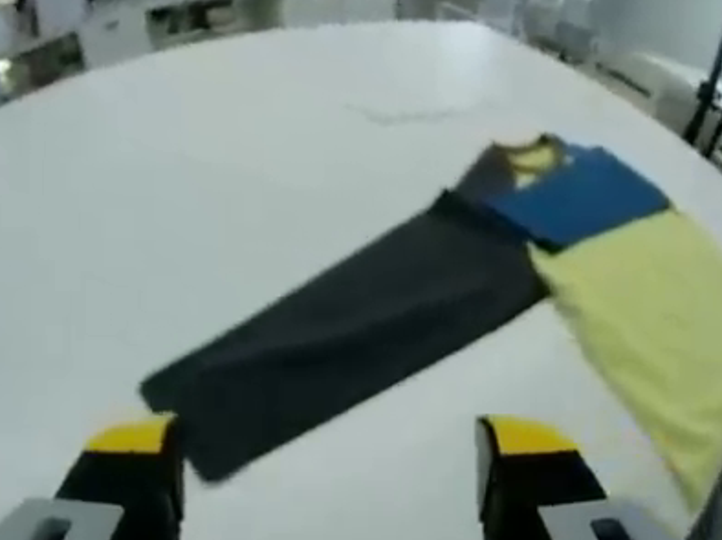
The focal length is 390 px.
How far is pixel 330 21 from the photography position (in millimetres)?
2056

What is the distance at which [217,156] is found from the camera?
0.424 meters

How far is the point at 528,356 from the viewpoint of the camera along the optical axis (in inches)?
10.70

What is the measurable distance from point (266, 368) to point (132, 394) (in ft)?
0.321

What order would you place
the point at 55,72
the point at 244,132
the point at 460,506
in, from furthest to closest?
the point at 55,72, the point at 244,132, the point at 460,506

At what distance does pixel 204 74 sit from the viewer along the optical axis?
62.8 cm

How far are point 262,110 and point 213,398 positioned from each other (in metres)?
0.424

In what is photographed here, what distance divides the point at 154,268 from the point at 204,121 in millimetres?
283

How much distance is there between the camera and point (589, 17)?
272.9 cm

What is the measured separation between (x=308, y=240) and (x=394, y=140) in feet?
0.699

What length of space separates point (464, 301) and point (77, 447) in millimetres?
307

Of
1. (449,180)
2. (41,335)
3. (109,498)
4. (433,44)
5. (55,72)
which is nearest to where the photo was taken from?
(109,498)

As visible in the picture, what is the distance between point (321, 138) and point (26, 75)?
2949 mm

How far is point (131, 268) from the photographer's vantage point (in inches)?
11.79

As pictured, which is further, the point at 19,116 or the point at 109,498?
the point at 19,116

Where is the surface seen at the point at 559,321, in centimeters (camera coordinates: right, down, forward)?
(16.8, 4.4, 29.6)

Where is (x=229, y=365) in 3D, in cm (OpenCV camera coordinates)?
(-8.8, 6.6, 24.9)

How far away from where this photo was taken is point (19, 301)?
257 mm

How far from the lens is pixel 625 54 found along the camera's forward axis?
341.7cm

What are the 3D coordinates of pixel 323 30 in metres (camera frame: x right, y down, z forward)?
(-0.086, -0.626, 0.876)

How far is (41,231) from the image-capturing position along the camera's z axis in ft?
1.050

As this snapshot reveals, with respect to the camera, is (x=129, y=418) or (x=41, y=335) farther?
(x=41, y=335)

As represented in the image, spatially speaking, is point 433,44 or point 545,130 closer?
point 545,130
